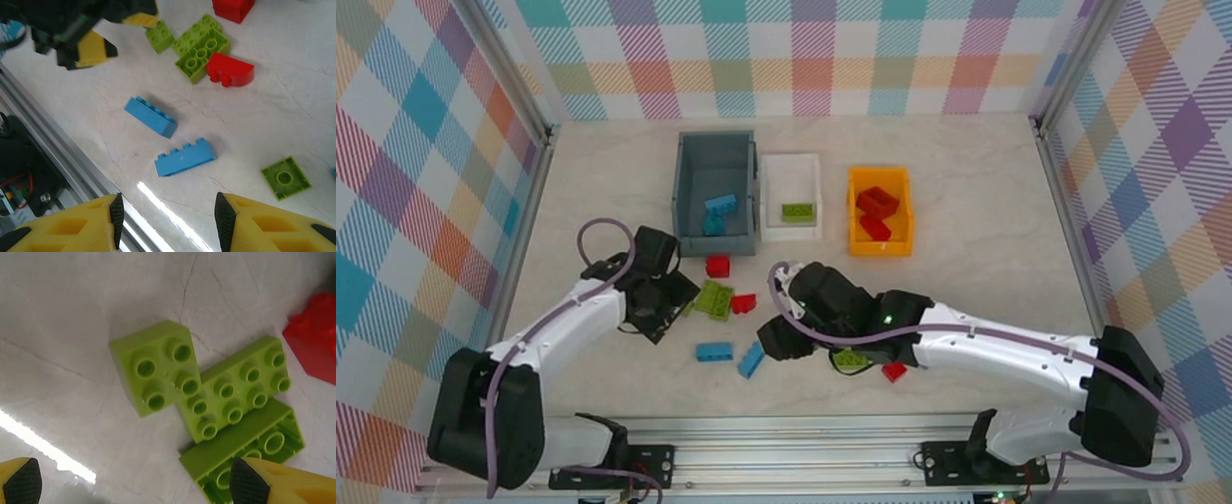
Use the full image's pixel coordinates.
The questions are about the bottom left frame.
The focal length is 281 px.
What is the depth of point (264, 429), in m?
0.142
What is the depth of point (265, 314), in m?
0.147
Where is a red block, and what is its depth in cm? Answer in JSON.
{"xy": [330, 337], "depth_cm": 13.1}
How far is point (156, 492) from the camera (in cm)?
16.4
